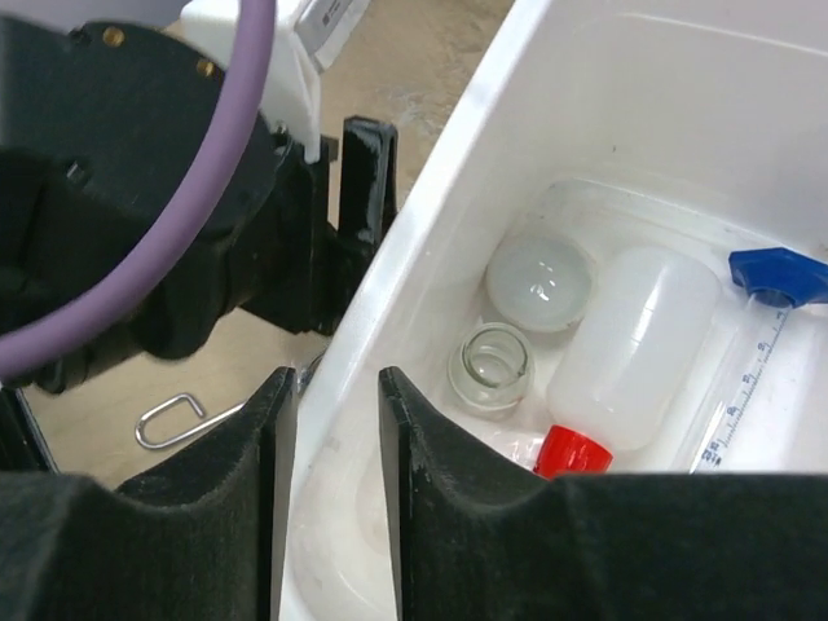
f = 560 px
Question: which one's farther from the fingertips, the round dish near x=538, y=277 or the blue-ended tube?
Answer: blue-ended tube

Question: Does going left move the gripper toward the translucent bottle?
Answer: no

